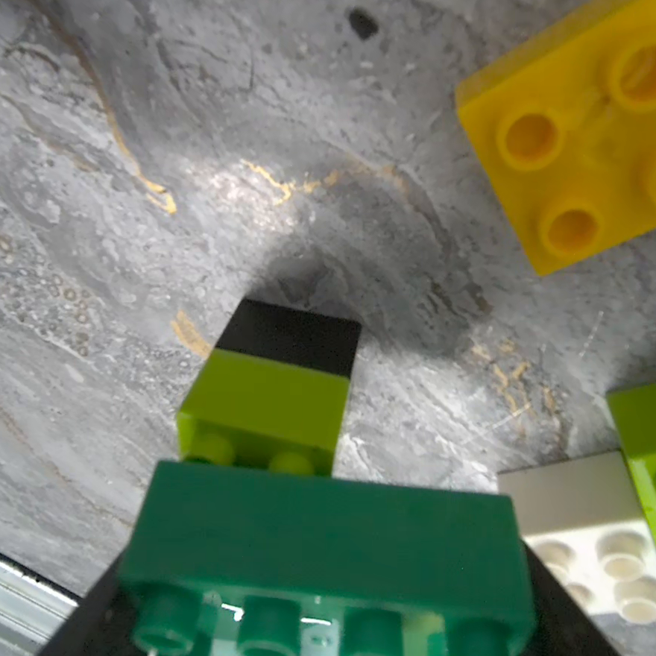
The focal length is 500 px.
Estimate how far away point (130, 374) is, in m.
0.137
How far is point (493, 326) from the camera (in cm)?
11.1
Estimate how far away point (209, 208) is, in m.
0.108
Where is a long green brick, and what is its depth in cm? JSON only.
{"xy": [402, 565], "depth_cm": 7.2}
